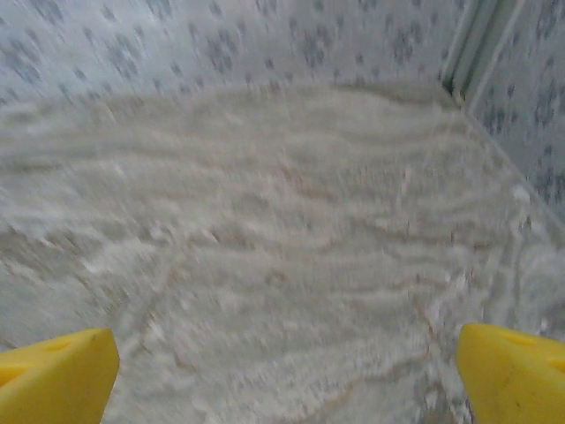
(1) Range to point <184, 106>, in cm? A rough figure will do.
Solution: 40 cm
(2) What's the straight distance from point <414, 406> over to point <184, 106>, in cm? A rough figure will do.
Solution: 36 cm
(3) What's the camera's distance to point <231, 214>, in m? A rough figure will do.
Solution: 0.29 m
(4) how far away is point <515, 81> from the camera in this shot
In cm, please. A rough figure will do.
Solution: 39 cm
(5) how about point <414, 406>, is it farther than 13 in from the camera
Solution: no
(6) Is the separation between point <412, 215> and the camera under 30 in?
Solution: yes
